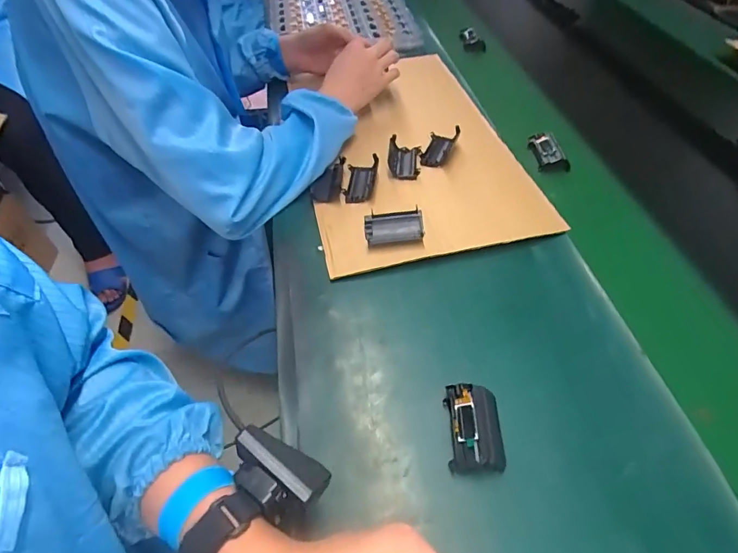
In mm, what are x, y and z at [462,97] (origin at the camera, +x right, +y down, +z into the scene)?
(144, -277, 670)

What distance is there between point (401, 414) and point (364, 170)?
0.36m

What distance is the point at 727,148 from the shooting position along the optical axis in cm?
65.4

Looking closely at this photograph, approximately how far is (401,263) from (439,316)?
81 millimetres

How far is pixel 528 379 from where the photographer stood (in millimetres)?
425

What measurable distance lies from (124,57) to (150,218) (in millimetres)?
299

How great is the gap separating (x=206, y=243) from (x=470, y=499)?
57.2cm

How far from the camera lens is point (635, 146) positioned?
89.0cm

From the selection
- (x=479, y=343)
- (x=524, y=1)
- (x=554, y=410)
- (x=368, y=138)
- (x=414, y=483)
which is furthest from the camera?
(x=524, y=1)

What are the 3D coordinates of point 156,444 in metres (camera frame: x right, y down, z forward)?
(-0.150, 0.118, 0.306)

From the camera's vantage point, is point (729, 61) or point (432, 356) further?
point (729, 61)

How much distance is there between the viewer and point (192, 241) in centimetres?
73.0

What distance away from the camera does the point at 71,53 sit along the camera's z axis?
48.0cm

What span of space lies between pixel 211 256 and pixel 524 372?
55.0cm

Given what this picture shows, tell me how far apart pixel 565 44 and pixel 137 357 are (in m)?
1.20

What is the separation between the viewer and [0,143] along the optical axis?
1.14 m

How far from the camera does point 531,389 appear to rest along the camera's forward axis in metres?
0.42

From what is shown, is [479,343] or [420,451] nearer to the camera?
[420,451]

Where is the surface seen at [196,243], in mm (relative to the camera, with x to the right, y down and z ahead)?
(-290, -56, 732)

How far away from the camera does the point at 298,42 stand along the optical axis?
2.554 ft

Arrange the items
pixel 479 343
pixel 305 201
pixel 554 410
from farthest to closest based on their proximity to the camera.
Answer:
pixel 305 201 → pixel 479 343 → pixel 554 410

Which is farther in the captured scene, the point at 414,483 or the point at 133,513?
the point at 414,483

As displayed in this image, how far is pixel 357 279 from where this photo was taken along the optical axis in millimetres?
500
